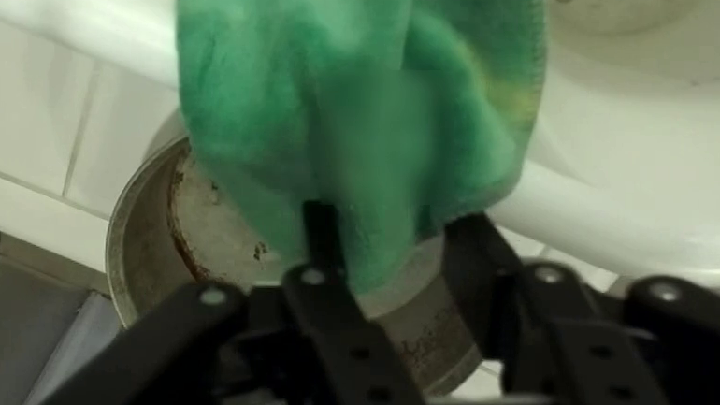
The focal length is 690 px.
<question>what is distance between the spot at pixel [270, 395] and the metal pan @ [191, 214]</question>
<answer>206 mm</answer>
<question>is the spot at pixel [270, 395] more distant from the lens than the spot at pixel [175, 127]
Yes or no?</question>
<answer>no</answer>
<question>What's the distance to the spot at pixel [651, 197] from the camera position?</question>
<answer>192 mm</answer>
